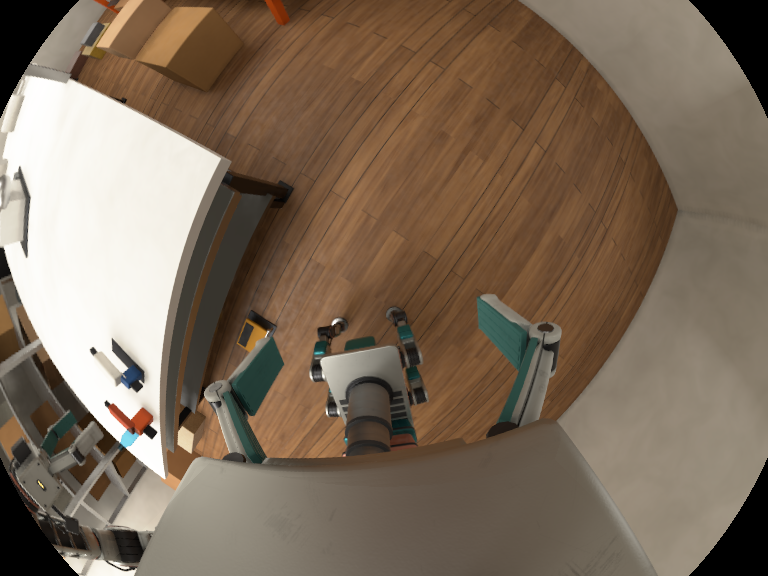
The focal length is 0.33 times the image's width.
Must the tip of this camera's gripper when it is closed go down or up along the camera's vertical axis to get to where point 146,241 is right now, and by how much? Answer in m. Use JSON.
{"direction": "up", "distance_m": 0.159}

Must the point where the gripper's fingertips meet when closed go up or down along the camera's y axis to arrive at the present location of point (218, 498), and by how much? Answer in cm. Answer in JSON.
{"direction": "down", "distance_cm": 1.6}

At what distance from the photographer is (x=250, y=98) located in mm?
1057

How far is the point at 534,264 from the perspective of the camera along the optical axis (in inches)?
55.51

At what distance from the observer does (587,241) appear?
137.5cm

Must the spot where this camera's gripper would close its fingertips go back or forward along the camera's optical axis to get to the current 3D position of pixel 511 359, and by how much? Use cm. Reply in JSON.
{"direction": "back", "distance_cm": 4.8}

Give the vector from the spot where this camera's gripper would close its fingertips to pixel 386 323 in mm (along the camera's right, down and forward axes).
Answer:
(21, 178, 1311)

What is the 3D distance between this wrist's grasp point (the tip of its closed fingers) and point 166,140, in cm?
72.7

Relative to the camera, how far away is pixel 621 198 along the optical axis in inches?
50.39

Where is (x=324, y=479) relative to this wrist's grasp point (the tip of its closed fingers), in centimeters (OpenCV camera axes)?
(-0.6, 0.8, -12.9)

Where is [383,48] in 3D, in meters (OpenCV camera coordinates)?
(-0.003, -1.397, 1.006)

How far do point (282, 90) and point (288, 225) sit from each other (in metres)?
0.829

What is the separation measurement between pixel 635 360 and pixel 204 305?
3292 mm

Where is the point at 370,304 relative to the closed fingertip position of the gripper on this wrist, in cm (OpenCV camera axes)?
(-7.1, 6.3, 127.4)

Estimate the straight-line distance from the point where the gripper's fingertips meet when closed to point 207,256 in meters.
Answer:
0.775

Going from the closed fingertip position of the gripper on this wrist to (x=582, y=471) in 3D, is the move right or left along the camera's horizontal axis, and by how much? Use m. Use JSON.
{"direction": "right", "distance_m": 0.042}

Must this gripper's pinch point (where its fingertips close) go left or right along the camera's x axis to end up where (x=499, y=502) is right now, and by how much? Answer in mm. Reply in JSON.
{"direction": "right", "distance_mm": 26}

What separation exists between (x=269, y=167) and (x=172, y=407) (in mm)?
1395

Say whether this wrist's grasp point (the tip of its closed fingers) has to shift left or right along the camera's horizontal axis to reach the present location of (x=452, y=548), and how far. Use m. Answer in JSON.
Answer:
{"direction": "right", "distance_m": 0.016}

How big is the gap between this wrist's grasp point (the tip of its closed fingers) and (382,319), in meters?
1.312
